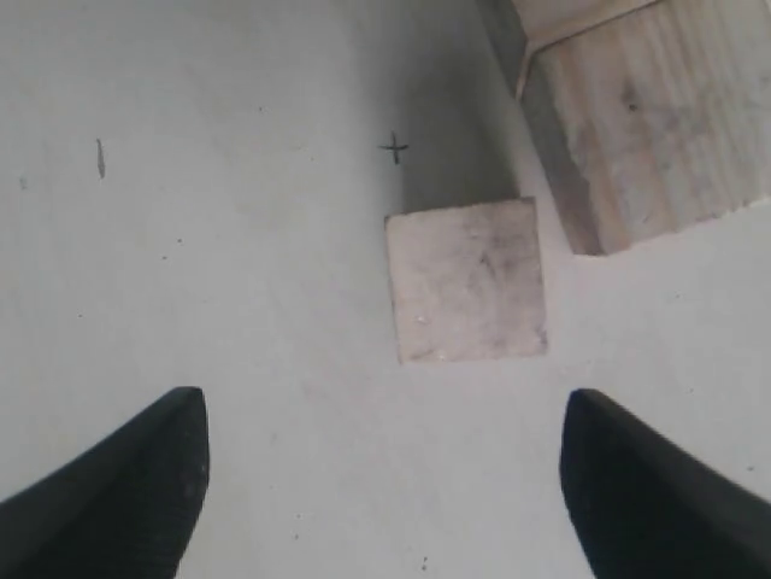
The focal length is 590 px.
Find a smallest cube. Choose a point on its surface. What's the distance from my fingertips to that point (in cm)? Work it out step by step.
Where the fingertips would meet: pixel (381, 423), depth ~ 12.0 cm
Smallest cube: pixel (466, 278), depth ~ 15.1 cm
Forward = object depth - fingertip depth = 15.1 - 12.0 = 3.1 cm
Right of the fingertips ~ 2.2 cm
Down from the fingertips ~ -2.9 cm
Distance = sqrt(forward**2 + right**2 + down**2) = sqrt(3.1**2 + 2.2**2 + (-2.9)**2) = 4.8 cm
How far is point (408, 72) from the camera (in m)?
0.193
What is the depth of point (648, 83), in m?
0.132
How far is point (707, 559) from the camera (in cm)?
6.9
